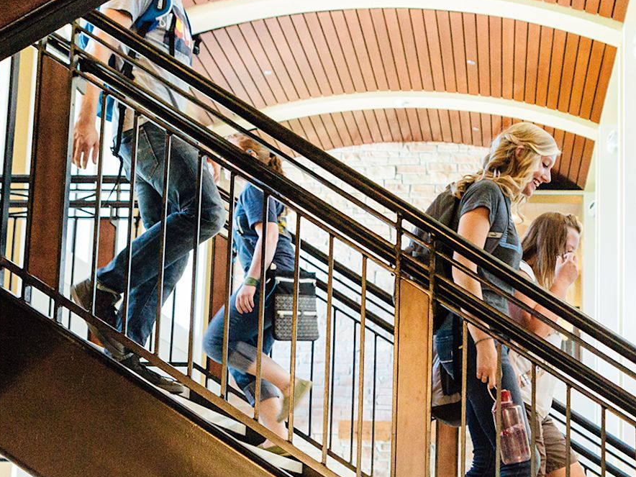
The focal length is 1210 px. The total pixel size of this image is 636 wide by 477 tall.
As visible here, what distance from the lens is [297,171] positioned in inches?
526

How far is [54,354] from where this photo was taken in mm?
2884

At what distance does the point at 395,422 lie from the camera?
293 centimetres

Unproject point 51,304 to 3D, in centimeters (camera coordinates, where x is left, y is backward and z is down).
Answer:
(65, -306, 16)

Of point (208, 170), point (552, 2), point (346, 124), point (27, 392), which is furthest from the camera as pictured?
point (346, 124)

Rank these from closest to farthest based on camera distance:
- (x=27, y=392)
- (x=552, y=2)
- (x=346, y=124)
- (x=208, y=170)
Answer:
(x=27, y=392)
(x=208, y=170)
(x=552, y=2)
(x=346, y=124)

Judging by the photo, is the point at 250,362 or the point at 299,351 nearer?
the point at 250,362

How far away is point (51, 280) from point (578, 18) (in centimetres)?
680

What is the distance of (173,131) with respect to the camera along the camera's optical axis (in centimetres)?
298

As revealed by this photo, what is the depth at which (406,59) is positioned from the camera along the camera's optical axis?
1058 cm

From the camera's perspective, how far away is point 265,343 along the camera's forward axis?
13.1ft

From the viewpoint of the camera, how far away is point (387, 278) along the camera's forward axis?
532 inches

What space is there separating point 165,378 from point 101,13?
0.94m

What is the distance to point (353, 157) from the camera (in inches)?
539

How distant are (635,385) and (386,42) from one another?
3.52 meters

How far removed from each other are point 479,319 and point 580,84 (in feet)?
26.6

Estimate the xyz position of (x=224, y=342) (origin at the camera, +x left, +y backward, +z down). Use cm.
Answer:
(22, -289, 24)

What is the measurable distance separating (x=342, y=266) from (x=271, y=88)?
22.7 ft

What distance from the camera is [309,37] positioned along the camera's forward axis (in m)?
10.0

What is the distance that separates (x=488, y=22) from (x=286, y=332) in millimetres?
6178

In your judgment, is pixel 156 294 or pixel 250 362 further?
pixel 250 362

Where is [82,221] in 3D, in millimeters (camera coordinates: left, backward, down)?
(1620, -8599, -120)

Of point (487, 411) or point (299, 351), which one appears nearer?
point (487, 411)
